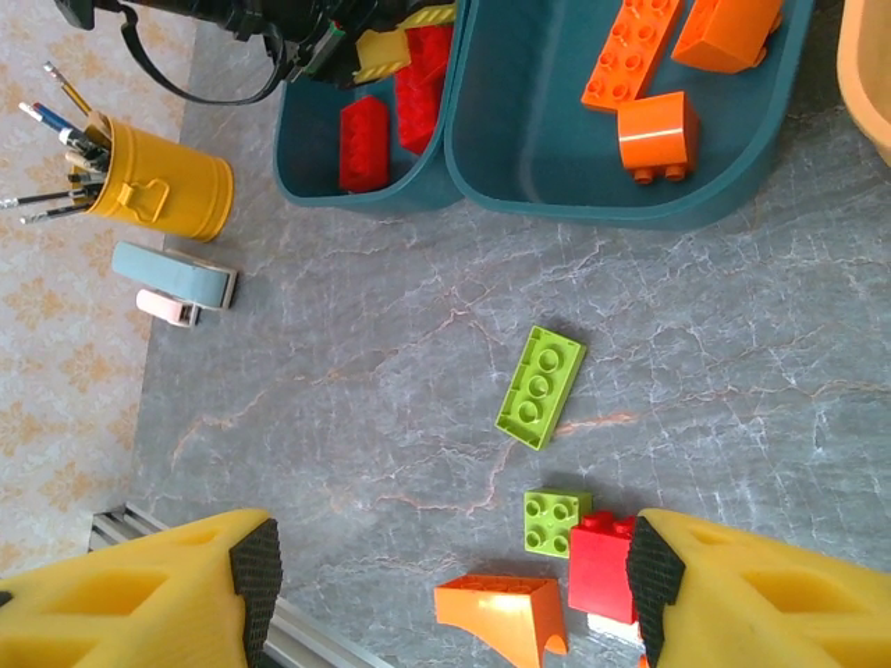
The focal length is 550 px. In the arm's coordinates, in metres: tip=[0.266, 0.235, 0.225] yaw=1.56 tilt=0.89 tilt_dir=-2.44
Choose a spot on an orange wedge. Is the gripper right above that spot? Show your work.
Orange wedge: at (500, 615)
Where the gripper would land: (731, 463)
Gap right in the picture ≈ -0.110 m
Gap up in the picture ≈ -0.080 m
Picture right, in the arm's axes = (cos(yaw), sin(yaw)) = (cos(1.56), sin(1.56)) = (0.011, 1.000)
Picture up, in the arm's axes = (-sin(yaw), cos(yaw)) = (-1.000, 0.011)
Move = gap right · picture right + gap up · picture up = -0.110 · (0.011, 1.000) + (-0.080) · (-1.000, 0.011) = (0.079, -0.111) m
New position = tip + move = (0.266, 0.235) + (0.079, -0.111) = (0.345, 0.124) m
Length of the move = √(0.079² + (-0.111)²) = 0.136 m
Lined up (within 0.02 m)? 0.136 ≥ 0.02, so no
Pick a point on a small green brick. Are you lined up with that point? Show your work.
Small green brick: at (556, 522)
Where the gripper would land: (731, 463)
Gap right in the picture ≈ -0.082 m
Gap up in the picture ≈ -0.032 m
Picture right, in the arm's axes = (cos(yaw), sin(yaw)) = (cos(1.56), sin(1.56)) = (0.011, 1.000)
Picture up, in the arm's axes = (-sin(yaw), cos(yaw)) = (-1.000, 0.011)
Move = gap right · picture right + gap up · picture up = -0.082 · (0.011, 1.000) + (-0.032) · (-1.000, 0.011) = (0.031, -0.082) m
New position = tip + move = (0.266, 0.235) + (0.031, -0.082) = (0.297, 0.153) m
Length of the move = √(0.031² + (-0.082)²) = 0.088 m
Lined up (within 0.02 m)? 0.088 ≥ 0.02, so no
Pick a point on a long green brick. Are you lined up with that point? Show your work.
Long green brick: at (542, 386)
Where the gripper would land: (731, 463)
Gap right in the picture ≈ -0.094 m
Gap up in the picture ≈ 0.040 m
Picture right, in the arm's axes = (cos(yaw), sin(yaw)) = (cos(1.56), sin(1.56)) = (0.011, 1.000)
Picture up, in the arm's axes = (-sin(yaw), cos(yaw)) = (-1.000, 0.011)
Move = gap right · picture right + gap up · picture up = -0.094 · (0.011, 1.000) + 0.040 · (-1.000, 0.011) = (-0.041, -0.094) m
New position = tip + move = (0.266, 0.235) + (-0.041, -0.094) = (0.225, 0.141) m
Length of the move = √((-0.041)² + (-0.094)²) = 0.103 m
Lined up (within 0.02 m)? 0.103 ≥ 0.02, so no
